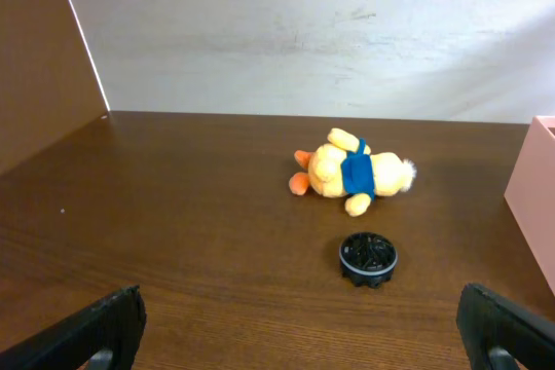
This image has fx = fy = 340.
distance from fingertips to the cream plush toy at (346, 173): 0.292 m
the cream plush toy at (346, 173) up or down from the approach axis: down
